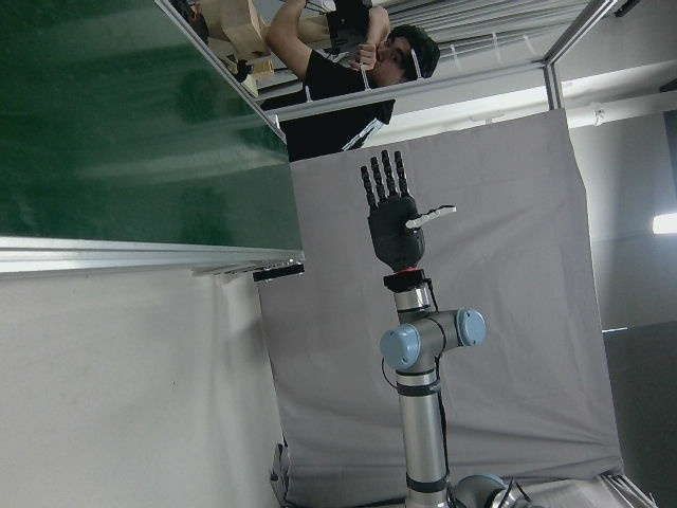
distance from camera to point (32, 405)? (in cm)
It's about 50.4 cm away.
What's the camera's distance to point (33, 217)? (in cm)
That's 27.0 cm.
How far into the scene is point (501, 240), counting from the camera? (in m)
Depth: 1.347 m.
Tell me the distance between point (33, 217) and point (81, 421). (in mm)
398 mm
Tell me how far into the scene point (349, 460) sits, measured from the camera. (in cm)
138.6 cm or so.
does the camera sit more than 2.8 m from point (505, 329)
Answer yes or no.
No
